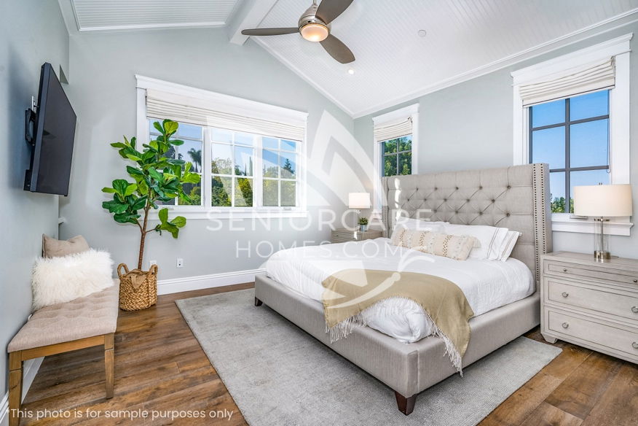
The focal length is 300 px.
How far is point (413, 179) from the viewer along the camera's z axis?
157 inches

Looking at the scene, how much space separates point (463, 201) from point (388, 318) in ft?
7.34

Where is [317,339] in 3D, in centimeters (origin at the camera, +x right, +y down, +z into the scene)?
(-1, 101, 240)

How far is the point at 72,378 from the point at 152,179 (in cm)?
186

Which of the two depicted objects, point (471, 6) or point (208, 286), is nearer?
point (471, 6)

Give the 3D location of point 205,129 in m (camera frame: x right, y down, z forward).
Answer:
(-1.45, -1.07, 3.85)

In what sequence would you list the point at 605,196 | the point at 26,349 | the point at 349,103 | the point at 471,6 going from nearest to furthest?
the point at 26,349 < the point at 605,196 < the point at 471,6 < the point at 349,103

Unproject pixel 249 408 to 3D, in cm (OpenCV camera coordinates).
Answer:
(-38, 106, 163)

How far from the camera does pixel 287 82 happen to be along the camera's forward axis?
450 centimetres

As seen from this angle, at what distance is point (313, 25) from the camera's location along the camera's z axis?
2.34 meters

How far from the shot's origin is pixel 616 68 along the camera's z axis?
2502 mm

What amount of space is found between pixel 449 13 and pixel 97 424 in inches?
157

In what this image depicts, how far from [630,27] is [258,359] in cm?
392

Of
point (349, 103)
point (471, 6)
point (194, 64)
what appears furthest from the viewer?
point (349, 103)

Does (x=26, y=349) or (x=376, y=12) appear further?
(x=376, y=12)

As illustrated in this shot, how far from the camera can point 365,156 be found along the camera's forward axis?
16.3 ft

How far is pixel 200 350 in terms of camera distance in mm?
2281

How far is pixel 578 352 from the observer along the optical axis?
226 cm

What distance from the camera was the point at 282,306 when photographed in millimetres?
2660

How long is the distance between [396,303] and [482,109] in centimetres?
281

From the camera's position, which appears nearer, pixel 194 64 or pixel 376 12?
pixel 376 12

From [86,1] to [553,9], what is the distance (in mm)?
4137

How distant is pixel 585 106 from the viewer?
276 cm
